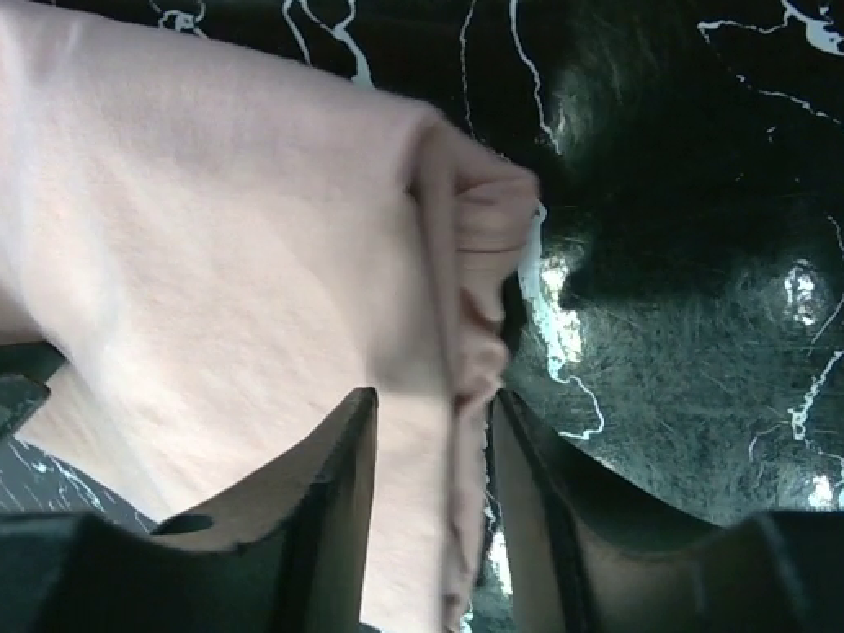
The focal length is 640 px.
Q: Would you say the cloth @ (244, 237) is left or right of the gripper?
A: Left.
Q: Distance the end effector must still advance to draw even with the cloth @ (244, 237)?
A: 0.033 m.
